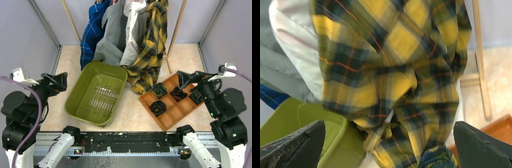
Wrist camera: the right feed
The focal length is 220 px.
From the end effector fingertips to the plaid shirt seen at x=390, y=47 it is 248mm.
